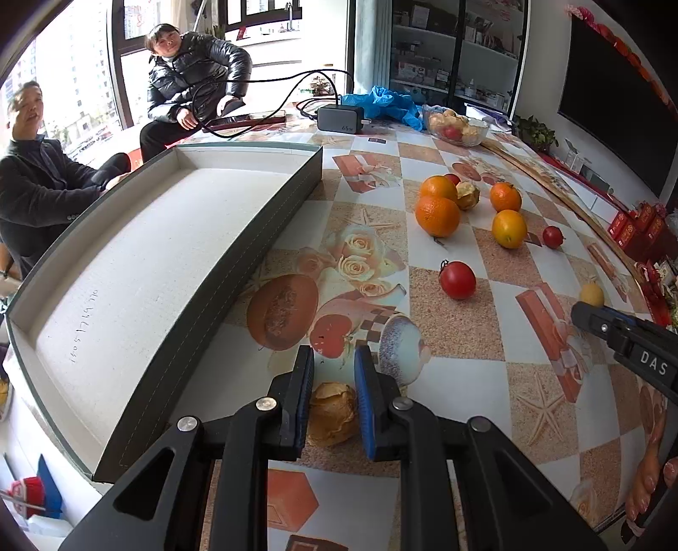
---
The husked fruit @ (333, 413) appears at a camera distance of 9.7 cm.
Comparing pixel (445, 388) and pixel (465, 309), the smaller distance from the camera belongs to pixel (445, 388).
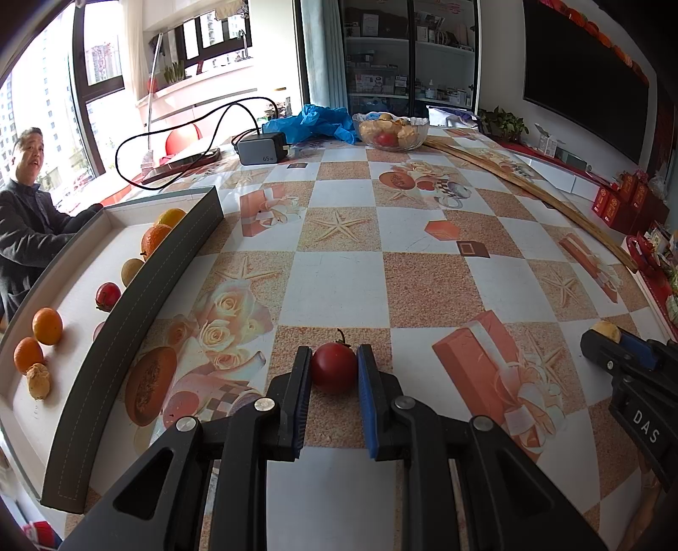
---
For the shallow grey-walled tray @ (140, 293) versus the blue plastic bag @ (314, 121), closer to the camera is the shallow grey-walled tray.
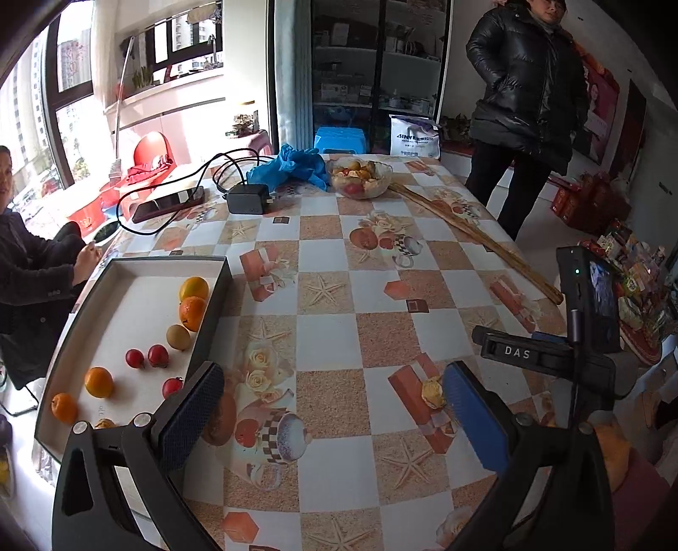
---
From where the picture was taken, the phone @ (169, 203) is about 42.8 cm away.
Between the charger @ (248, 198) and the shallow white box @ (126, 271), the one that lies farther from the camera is the charger.
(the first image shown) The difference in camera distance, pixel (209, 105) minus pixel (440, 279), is 82.2 cm.
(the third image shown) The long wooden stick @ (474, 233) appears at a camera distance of 37.9 cm.
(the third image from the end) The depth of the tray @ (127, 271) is 15.7 cm.
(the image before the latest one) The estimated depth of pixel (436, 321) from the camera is 13.9 cm.
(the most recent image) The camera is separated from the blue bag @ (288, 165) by 42.8 cm.
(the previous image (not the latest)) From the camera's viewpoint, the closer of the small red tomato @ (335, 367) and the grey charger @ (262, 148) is the small red tomato.
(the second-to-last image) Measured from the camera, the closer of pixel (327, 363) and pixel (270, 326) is pixel (327, 363).
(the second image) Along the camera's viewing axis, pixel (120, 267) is 19.2 cm out.
